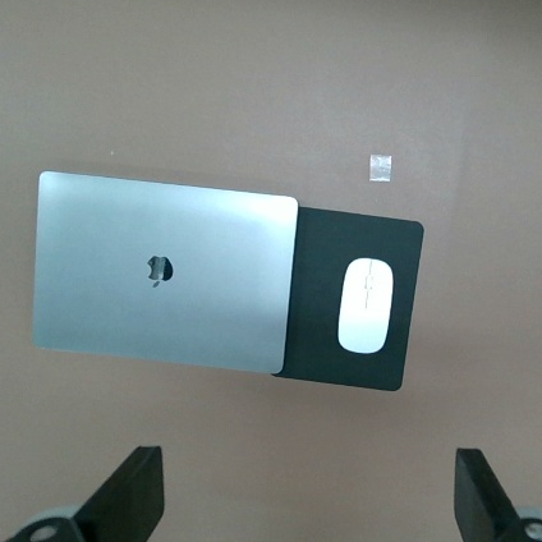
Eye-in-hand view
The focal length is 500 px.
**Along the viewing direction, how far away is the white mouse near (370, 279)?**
about 59.0 cm

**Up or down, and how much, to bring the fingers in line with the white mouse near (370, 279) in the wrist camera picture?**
1.7 cm up

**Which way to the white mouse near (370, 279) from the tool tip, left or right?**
right

